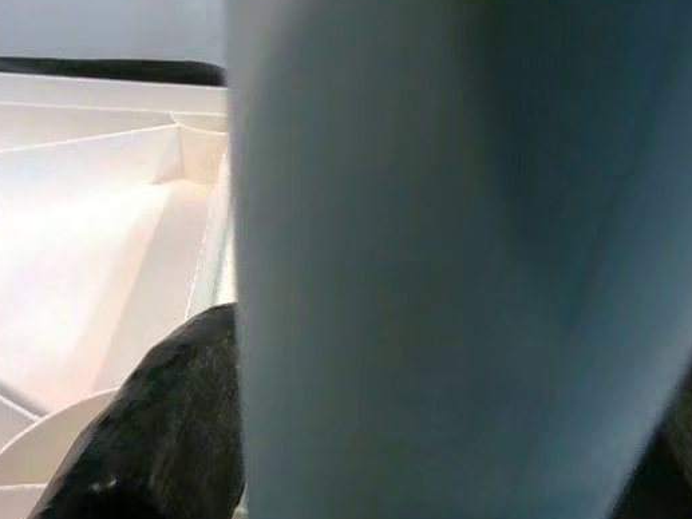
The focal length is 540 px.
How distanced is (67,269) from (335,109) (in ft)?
0.979

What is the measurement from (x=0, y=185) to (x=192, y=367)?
0.351m

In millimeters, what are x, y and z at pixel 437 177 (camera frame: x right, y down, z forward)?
(9, -8, 52)

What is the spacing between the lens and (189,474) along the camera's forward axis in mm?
67

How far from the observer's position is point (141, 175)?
1.315 ft

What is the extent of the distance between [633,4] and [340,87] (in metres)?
0.037

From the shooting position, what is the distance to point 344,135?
6.0cm

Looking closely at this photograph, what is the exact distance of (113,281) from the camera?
323mm

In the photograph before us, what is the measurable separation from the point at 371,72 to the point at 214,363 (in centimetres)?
4.3

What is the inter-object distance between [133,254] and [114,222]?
0.038 metres

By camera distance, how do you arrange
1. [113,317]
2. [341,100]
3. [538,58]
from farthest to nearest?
[113,317] > [341,100] > [538,58]

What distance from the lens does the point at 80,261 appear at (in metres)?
0.331

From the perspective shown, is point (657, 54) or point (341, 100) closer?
point (657, 54)

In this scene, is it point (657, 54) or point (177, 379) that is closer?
point (657, 54)

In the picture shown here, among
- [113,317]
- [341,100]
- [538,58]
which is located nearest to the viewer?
[538,58]

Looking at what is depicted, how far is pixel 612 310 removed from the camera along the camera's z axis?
0.203 feet

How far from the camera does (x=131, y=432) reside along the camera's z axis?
2.51 inches

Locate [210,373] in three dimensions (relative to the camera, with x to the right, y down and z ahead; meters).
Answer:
(-0.018, 0.015, 0.073)

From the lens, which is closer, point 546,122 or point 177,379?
point 546,122

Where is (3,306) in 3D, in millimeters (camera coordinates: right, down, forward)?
(-172, 24, 285)

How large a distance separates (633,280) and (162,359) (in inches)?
2.35

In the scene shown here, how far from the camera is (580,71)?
0.045 m

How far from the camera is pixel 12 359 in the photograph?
25.8 cm
